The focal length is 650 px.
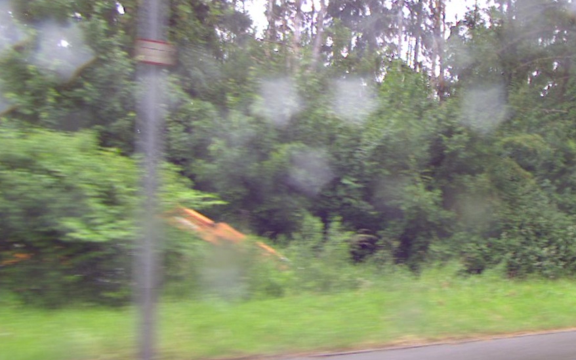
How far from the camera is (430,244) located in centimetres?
1709

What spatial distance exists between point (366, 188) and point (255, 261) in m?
8.61

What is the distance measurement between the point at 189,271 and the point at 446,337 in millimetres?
4682

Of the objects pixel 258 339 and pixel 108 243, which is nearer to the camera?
pixel 258 339

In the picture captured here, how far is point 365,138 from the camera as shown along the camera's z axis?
56.4ft

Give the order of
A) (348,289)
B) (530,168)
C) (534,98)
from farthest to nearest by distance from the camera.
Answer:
(534,98), (530,168), (348,289)

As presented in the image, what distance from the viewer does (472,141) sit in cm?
1867

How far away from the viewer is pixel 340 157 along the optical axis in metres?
17.7

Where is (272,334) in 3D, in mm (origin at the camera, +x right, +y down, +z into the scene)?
(-164, 1629, 7002)

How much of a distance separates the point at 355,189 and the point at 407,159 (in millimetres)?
1696

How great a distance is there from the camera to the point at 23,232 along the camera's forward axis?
31.2ft

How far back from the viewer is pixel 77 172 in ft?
30.7

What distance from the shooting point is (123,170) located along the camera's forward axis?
1054 centimetres

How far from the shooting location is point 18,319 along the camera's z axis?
7382 mm

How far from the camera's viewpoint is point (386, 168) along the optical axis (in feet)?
56.8

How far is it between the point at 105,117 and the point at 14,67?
118 inches

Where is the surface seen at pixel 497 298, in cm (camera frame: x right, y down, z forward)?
(333, 180, 1008)

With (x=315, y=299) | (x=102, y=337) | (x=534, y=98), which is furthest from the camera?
(x=534, y=98)

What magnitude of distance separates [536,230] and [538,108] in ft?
23.6

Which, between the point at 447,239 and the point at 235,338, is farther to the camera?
the point at 447,239

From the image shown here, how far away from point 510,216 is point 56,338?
46.0ft

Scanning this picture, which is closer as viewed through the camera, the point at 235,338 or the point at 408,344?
the point at 235,338

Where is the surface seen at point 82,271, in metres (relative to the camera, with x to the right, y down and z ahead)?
(-3.30, 1.41, 10.40)
